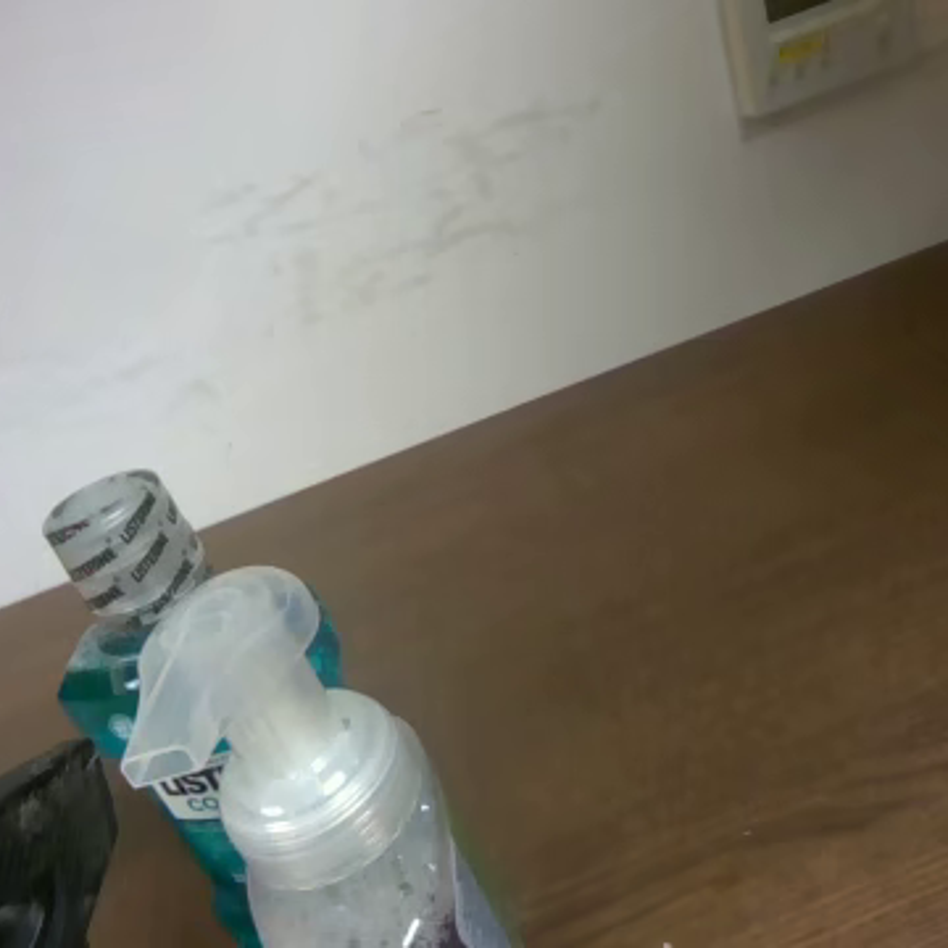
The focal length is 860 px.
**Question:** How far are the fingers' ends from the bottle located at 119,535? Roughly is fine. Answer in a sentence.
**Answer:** The separation between the fingertips and the bottle located at 119,535 measures 16cm.

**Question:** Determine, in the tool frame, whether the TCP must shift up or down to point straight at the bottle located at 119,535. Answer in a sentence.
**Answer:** To aim directly at the bottle located at 119,535, the end effector must shift, in its own frame, down.

